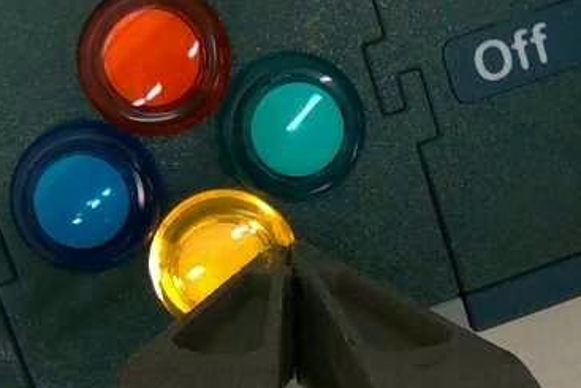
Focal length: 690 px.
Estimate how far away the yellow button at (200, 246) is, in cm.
15.4
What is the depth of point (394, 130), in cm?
15.4
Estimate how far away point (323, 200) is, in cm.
15.5
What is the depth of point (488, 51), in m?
0.154
